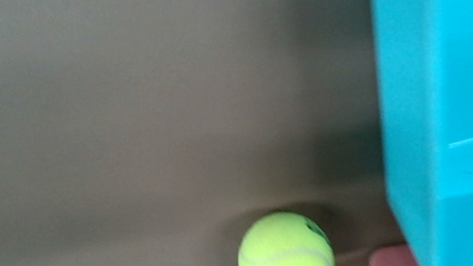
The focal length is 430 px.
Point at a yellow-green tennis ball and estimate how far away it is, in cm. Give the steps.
Pixel: (287, 265)
Edge pixels: (238, 262), (333, 262)
Size in the image = 333 - 238 = 95 px
Real size ≈ 6.6 cm
Depth = focal length × real size / size in the image = 430 × 6.6 / 95 = 29.9 cm
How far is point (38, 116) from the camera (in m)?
0.282
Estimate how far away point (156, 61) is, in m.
0.272
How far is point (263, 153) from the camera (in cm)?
30.4
